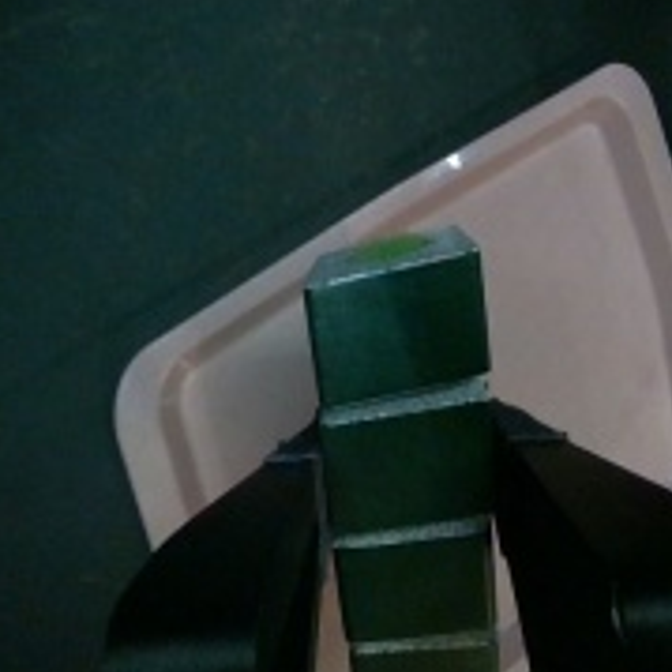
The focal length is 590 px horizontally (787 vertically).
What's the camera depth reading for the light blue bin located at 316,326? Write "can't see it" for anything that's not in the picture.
can't see it

In this picture, how far from the camera is the plate located at 595,272? Write "can't see it" for anything that's not in the picture.
about 229mm

